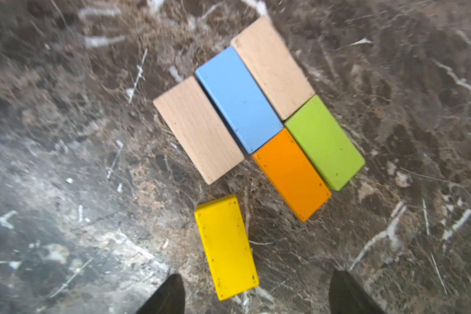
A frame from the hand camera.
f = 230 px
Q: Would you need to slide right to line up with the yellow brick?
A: no
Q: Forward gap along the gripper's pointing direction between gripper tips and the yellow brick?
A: The fingertips would come level with the yellow brick after a forward move of 4.6 cm.
